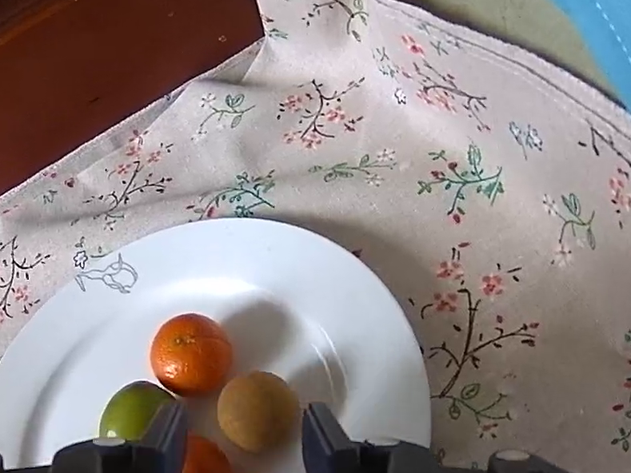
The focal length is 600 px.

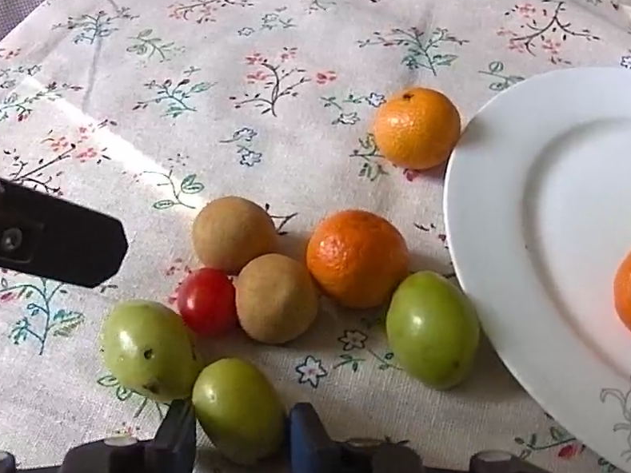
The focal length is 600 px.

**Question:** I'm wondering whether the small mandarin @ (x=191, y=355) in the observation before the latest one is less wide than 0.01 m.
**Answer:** No.

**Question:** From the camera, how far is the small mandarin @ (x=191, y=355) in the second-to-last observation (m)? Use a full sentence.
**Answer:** The depth at the small mandarin @ (x=191, y=355) in the second-to-last observation is 0.22 m.

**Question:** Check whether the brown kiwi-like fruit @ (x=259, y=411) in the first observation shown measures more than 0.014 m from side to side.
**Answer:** Yes.

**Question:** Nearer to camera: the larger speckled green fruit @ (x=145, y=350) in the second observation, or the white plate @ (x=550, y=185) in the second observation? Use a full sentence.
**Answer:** Depth-wise, of the larger speckled green fruit @ (x=145, y=350) in the second observation and the white plate @ (x=550, y=185) in the second observation, the nearer is the larger speckled green fruit.

